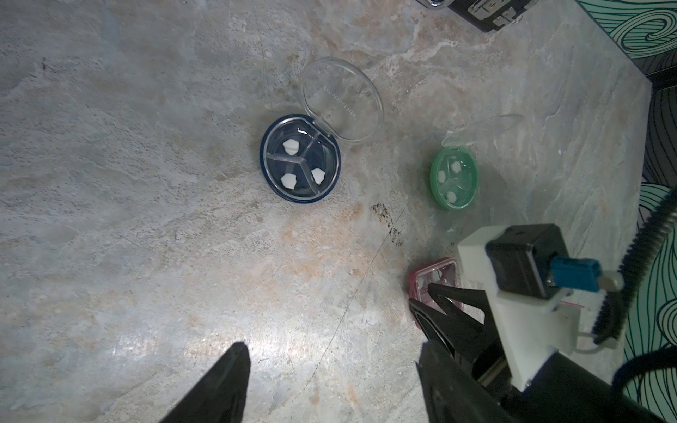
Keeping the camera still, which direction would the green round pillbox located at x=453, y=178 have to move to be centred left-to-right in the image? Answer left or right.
Left
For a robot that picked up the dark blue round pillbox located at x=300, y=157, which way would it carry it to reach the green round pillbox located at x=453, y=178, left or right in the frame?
Right
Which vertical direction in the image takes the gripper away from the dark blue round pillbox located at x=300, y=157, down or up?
Down
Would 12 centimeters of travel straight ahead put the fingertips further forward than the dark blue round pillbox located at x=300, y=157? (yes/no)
No
